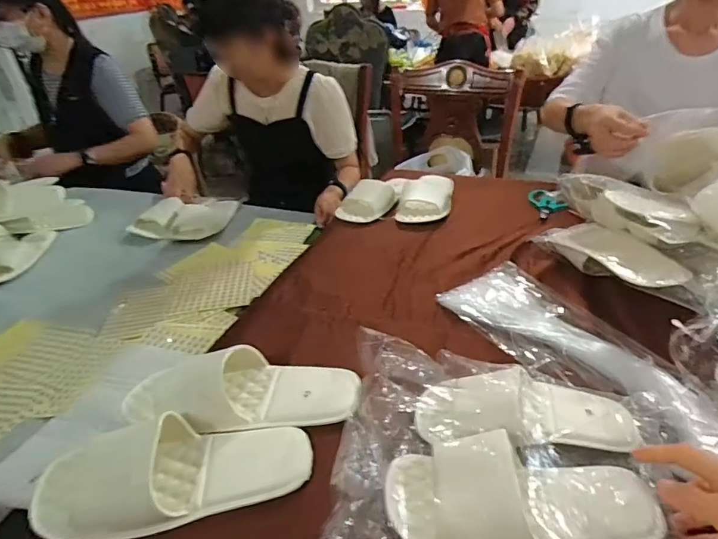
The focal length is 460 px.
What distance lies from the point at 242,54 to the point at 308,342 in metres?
0.864

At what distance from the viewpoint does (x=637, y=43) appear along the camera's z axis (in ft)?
3.151

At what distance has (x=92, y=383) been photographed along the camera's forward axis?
71.3cm

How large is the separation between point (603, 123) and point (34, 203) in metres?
1.294

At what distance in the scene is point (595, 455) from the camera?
0.423 m

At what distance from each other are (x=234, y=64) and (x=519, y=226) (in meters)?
0.822

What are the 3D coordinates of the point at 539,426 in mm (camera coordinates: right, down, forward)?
(182, 158, 448)

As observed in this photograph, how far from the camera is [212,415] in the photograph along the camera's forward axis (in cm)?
50.4

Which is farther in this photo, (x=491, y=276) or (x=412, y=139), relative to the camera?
(x=412, y=139)

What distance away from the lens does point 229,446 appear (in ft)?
1.558

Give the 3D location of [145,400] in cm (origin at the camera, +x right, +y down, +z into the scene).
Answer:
(-23.4, 14.4, 52.6)

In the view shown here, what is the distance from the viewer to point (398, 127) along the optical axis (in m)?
1.553

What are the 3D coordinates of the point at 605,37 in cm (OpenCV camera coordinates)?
(56.7, -53.1, 101.0)

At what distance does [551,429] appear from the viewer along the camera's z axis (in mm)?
450

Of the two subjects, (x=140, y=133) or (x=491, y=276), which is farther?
(x=140, y=133)

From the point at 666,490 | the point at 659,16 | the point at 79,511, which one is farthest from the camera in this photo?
the point at 659,16

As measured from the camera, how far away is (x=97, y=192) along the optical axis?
132.5cm

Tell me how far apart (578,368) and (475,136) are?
1.093 m

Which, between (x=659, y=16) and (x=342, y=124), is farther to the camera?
(x=342, y=124)

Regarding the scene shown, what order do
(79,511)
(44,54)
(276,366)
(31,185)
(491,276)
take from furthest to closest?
(44,54) → (31,185) → (491,276) → (276,366) → (79,511)

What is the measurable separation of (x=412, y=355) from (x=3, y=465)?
0.534 meters

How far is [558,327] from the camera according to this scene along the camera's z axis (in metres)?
0.577

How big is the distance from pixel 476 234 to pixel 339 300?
12.14 inches
